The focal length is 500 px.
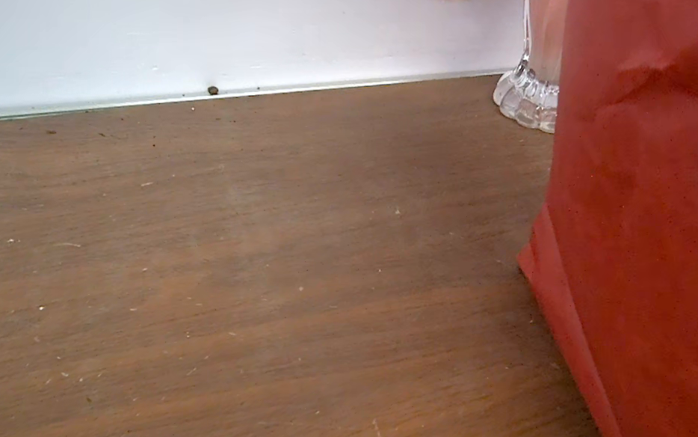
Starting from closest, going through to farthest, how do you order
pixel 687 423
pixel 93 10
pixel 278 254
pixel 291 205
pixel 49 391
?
pixel 687 423
pixel 49 391
pixel 278 254
pixel 291 205
pixel 93 10

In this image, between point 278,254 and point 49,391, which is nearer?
point 49,391

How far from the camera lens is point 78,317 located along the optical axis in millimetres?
267

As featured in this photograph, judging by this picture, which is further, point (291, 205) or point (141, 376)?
point (291, 205)

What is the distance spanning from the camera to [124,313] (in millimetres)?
268

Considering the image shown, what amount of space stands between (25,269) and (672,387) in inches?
12.31

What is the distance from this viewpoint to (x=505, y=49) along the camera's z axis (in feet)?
1.654

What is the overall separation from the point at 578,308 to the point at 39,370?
24.3cm

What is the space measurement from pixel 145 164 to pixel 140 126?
45mm

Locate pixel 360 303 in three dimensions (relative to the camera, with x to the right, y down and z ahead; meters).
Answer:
(0.007, 0.044, 0.269)

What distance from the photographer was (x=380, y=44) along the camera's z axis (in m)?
0.477

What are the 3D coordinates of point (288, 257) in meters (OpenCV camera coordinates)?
(-0.033, 0.024, 0.297)

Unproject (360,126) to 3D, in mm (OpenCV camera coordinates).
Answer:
(12, -61, 404)

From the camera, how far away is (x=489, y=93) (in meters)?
0.447

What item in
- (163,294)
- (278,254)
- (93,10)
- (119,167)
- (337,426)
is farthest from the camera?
(93,10)

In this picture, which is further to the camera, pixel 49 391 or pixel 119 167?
pixel 119 167

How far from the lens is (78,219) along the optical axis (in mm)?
324

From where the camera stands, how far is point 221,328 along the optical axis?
259 mm

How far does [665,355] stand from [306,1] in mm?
386

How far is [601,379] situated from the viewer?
0.187 meters

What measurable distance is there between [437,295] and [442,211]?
0.233 ft

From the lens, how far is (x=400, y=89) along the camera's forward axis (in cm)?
44.8

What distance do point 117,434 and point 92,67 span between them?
0.300 meters
